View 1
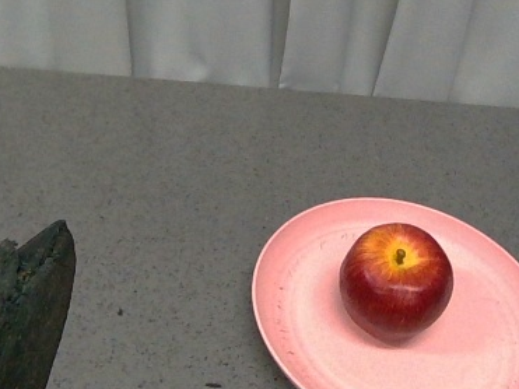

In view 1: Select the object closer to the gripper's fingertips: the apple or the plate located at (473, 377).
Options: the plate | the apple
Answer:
the apple
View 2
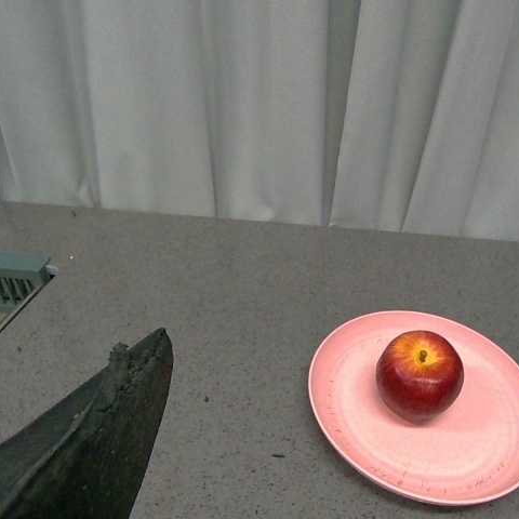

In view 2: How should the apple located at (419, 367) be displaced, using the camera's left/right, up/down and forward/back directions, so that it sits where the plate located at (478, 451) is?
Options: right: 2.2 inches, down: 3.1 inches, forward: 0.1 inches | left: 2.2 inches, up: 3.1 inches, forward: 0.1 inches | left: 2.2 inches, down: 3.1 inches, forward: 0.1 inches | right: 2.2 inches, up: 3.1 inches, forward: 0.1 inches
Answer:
right: 2.2 inches, down: 3.1 inches, forward: 0.1 inches
